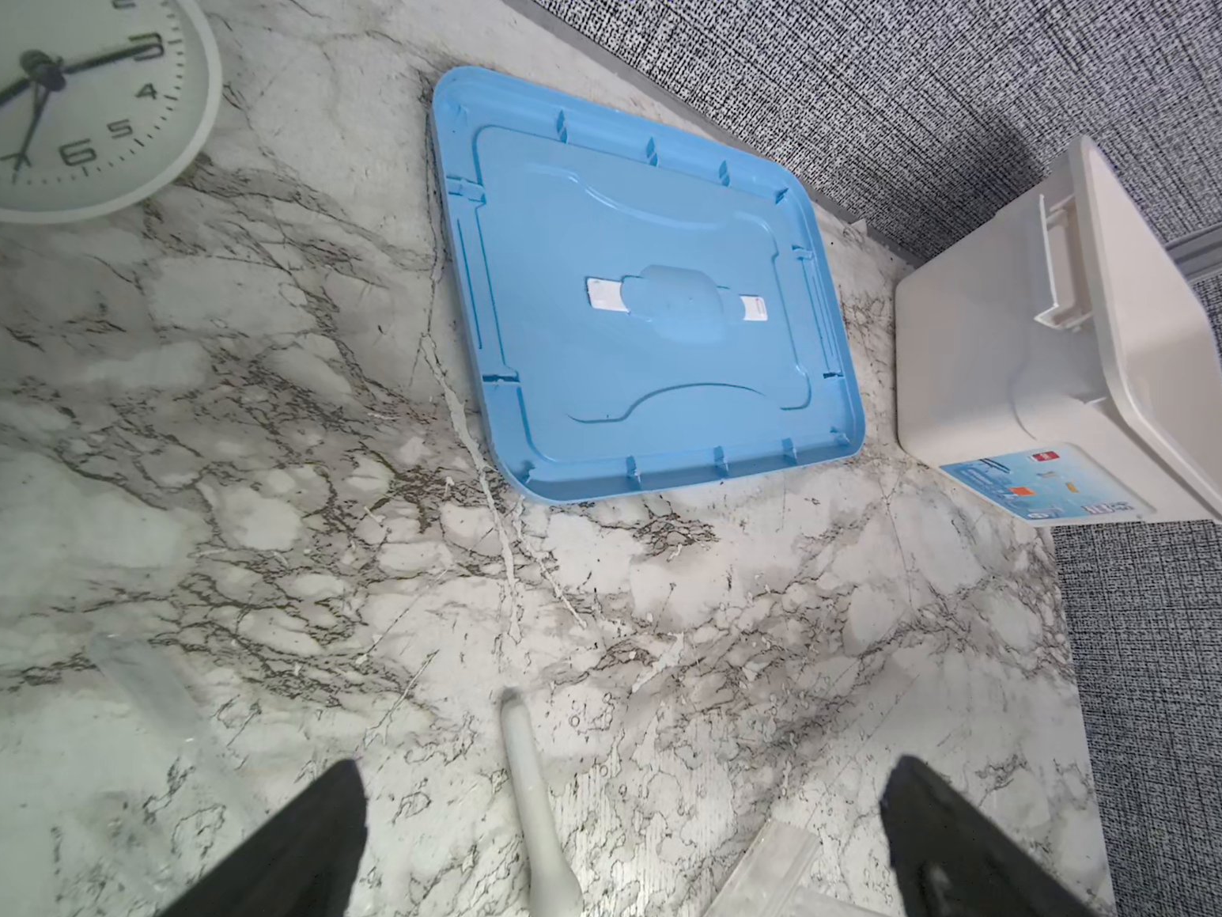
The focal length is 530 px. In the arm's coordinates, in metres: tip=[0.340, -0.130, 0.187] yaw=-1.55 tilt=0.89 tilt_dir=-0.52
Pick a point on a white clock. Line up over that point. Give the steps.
White clock: at (32, 110)
Going straight down, the gripper lands at: (401, 702)
Error right in the image ≈ -0.142 m
Error up in the image ≈ 0.181 m
Image right, in the arm's axes = (cos(yaw), sin(yaw)) = (cos(-1.55), sin(-1.55)) = (0.021, -1.000)
Image up, in the arm's axes = (-sin(yaw), cos(yaw)) = (1.000, 0.021)
Move = error right × image right + error up × image up = -0.142 × (0.021, -1.000) + 0.181 × (1.000, 0.021) = (0.178, 0.146) m
New position = tip + move = (0.340, -0.130) + (0.178, 0.146) = (0.518, 0.016) m
Length of the move = √(0.178² + 0.146²) = 0.230 m
Lined up already (within 0.02 m)? 0.230 ≥ 0.02, so no
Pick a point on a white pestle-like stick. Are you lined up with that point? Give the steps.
White pestle-like stick: at (554, 884)
Going straight down, the gripper lands at: (401, 702)
Error right in the image ≈ 0.070 m
Error up in the image ≈ -0.076 m
Image right, in the arm's axes = (cos(yaw), sin(yaw)) = (cos(-1.55), sin(-1.55)) = (0.021, -1.000)
Image up, in the arm's axes = (-sin(yaw), cos(yaw)) = (1.000, 0.021)
Move = error right × image right + error up × image up = 0.070 × (0.021, -1.000) + (-0.076) × (1.000, 0.021) = (-0.075, -0.072) m
New position = tip + move = (0.340, -0.130) + (-0.075, -0.072) = (0.265, -0.202) m
Length of the move = √((-0.075)² + (-0.072)²) = 0.104 m
Lined up (within 0.02 m)? 0.104 ≥ 0.02, so no
